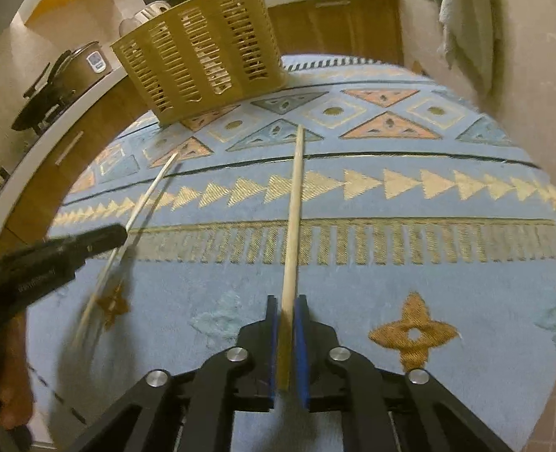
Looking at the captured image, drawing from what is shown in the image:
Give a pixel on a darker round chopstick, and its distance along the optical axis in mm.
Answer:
(294,205), 171 mm

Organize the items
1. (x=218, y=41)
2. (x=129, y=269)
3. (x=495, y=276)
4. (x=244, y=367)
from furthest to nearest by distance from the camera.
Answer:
1. (x=218, y=41)
2. (x=129, y=269)
3. (x=495, y=276)
4. (x=244, y=367)

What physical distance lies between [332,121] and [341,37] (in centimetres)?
100.5

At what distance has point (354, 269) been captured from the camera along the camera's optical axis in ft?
0.444

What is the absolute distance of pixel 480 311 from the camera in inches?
3.91

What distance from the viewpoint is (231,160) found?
21.9 cm

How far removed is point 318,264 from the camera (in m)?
0.143

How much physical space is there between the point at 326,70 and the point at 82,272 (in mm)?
372

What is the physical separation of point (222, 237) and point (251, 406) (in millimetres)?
123

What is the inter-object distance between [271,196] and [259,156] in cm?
4.9

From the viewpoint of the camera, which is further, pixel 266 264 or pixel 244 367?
pixel 266 264

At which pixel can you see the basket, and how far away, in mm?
(205, 53), 233 mm

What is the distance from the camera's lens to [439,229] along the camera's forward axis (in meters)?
0.133

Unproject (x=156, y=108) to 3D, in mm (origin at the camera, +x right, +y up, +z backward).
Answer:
(-166, 163, -295)

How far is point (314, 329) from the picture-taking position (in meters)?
0.090

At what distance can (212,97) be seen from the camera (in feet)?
0.932

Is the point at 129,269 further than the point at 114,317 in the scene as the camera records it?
Yes

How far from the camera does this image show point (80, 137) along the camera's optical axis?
1.947 feet

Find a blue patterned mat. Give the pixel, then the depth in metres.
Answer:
(433, 265), 0.123 metres

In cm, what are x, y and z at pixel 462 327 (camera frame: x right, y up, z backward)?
(9.5, -5.1, -9.9)

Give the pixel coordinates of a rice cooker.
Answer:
(84, 68)
